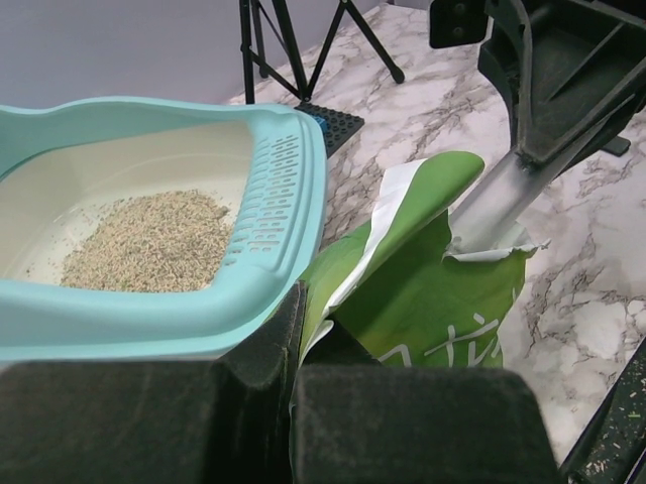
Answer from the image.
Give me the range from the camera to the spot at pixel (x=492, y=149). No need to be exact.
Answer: 51 cm
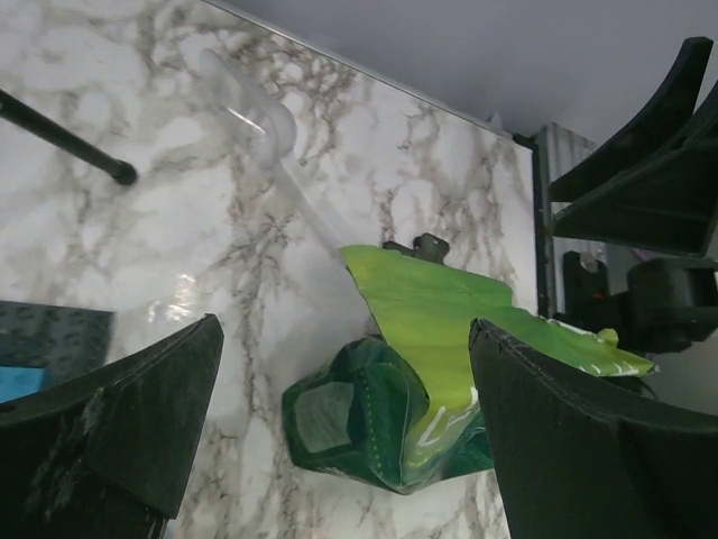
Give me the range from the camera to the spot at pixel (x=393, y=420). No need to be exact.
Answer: 26 cm
